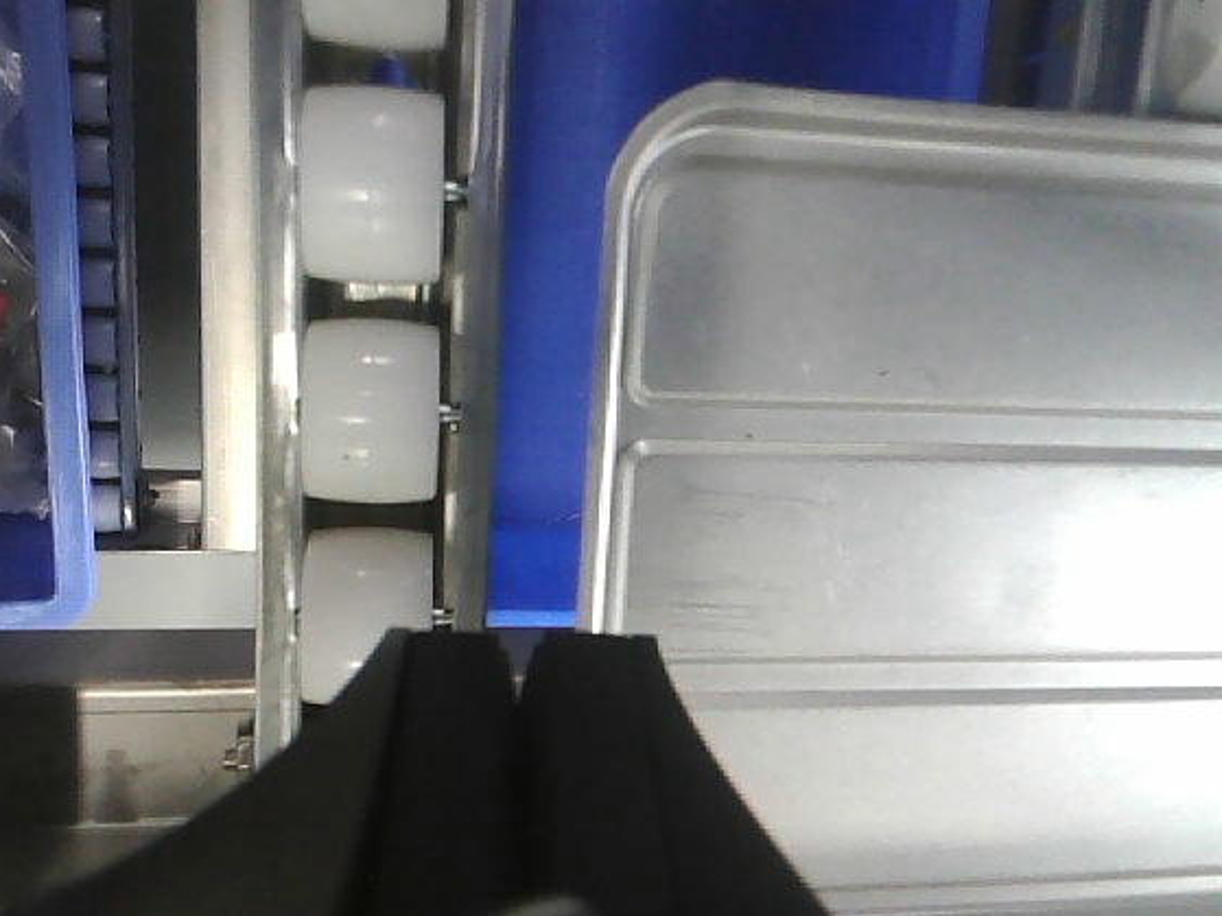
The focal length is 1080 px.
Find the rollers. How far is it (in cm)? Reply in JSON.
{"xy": [368, 416], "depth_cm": 17.8}
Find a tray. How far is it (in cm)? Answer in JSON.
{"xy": [919, 549], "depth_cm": 18.1}
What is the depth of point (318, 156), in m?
0.17
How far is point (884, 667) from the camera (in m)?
0.18
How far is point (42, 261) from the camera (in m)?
0.55
